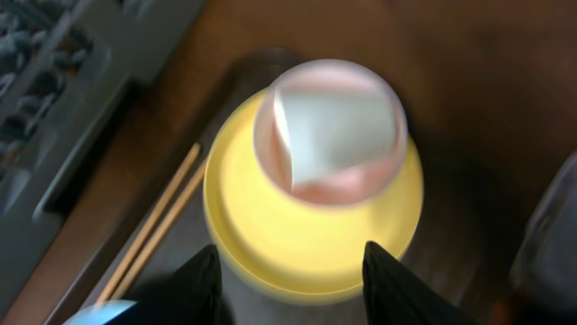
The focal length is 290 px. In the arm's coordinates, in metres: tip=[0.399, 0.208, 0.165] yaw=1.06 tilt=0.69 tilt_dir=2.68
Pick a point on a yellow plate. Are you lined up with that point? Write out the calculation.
Yellow plate: at (291, 243)
Where the gripper would land if lowered vertically: (294, 250)
Gap right in the picture ≈ -0.002 m
Gap up in the picture ≈ 0.006 m
Picture right, in the arm's axes = (cos(yaw), sin(yaw)) = (cos(1.06), sin(1.06)) = (0.489, 0.872)
Picture up, in the arm's axes = (-sin(yaw), cos(yaw)) = (-0.872, 0.489)
Move = gap right * picture right + gap up * picture up = -0.002 * (0.489, 0.872) + 0.006 * (-0.872, 0.489) = (-0.006, 0.001) m
Goal = tip + move = (0.399, 0.208) + (-0.006, 0.001) = (0.393, 0.209) m
Length of the move = sqrt((-0.006)^2 + 0.001^2) = 0.006 m
Lined up (within 0.02 m)? 0.006 < 0.02, so yes
